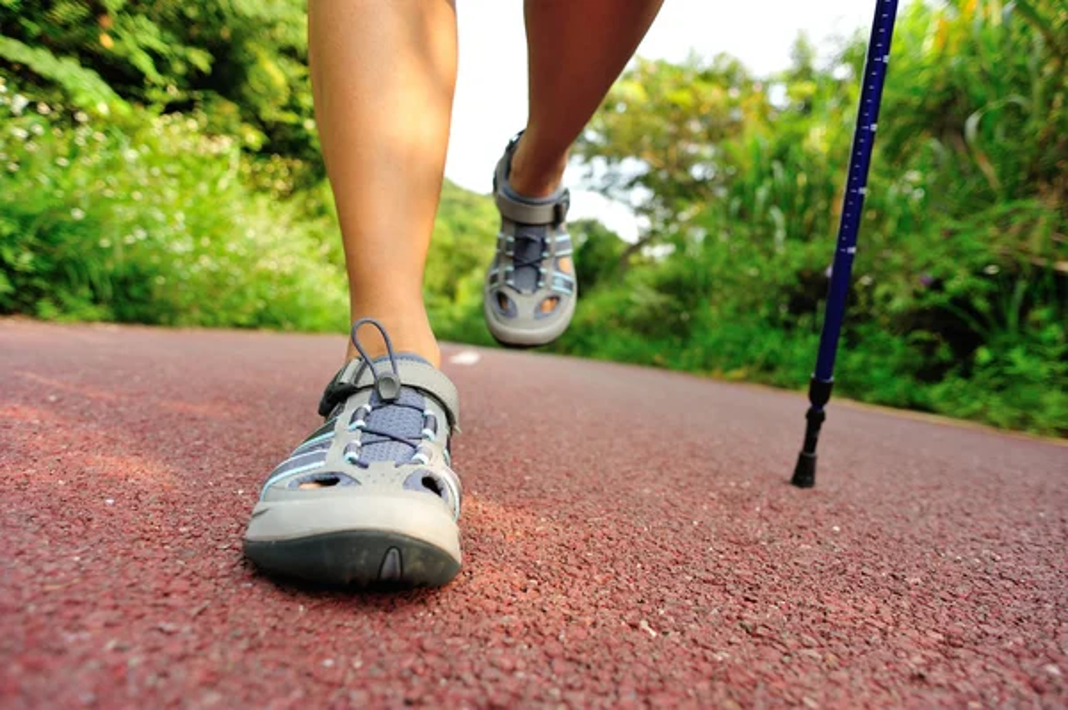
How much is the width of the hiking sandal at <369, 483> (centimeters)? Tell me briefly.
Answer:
The hiking sandal at <369, 483> measures 9.0 centimeters across.
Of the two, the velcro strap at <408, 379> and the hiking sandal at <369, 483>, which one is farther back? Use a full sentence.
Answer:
Of the two, the velcro strap at <408, 379> and the hiking sandal at <369, 483>, the farther is the velcro strap.
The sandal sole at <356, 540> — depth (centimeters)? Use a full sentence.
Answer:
Measured from the camera, the sandal sole at <356, 540> is 35.1 centimeters away.
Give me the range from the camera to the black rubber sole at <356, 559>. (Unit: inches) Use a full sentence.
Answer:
In camera coordinates, the black rubber sole at <356, 559> has a depth of 13.9 inches.
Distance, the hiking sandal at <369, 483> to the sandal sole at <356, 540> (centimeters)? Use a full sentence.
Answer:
Between the hiking sandal at <369, 483> and the sandal sole at <356, 540>, the distance is 3.6 centimeters.
